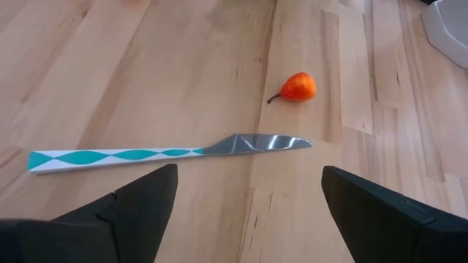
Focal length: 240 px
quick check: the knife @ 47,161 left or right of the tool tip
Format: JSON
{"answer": "left"}
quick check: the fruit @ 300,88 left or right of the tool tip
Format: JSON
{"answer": "right"}
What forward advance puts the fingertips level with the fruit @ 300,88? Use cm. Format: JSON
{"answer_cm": 13.8}
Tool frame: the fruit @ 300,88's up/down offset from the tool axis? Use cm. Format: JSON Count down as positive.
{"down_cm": -1.5}
